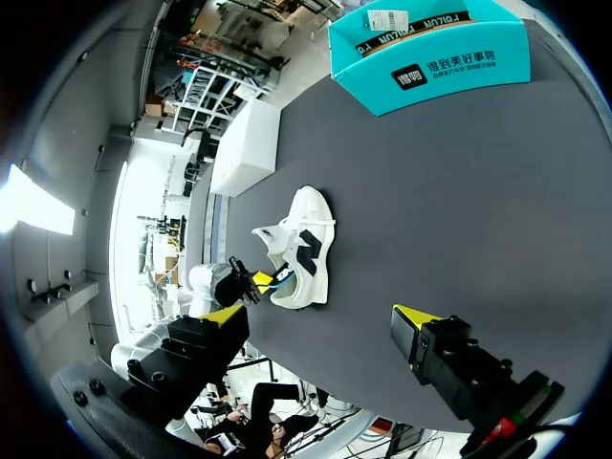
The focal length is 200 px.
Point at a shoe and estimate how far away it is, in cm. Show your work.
Position in the image: (298, 243)
Edges: (269, 257), (332, 240)
Span in pixels = √((332 − 269)² + (257 − 240)²) = 65 px
Actual span ≈ 14.7 cm
Distance from the camera = focal length × actual span ÷ span in pixels = 200 × 14.7 ÷ 65 = 45.2 cm
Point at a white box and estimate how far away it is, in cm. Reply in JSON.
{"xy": [245, 160], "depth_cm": 59.1}
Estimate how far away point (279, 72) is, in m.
2.66
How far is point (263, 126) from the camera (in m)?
0.65
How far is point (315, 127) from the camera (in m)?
0.55
